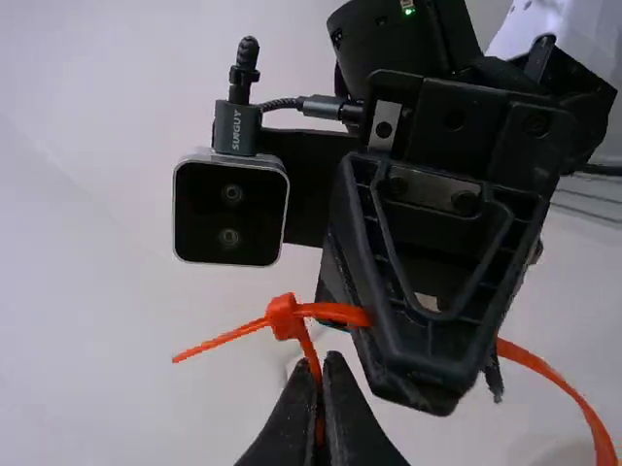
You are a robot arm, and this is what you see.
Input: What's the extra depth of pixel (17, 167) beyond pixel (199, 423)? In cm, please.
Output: 11.1 cm
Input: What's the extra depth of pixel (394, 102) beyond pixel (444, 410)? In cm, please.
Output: 6.8 cm
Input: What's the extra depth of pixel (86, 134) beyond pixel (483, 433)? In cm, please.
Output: 26.7 cm
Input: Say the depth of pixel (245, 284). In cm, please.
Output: 90.5 cm
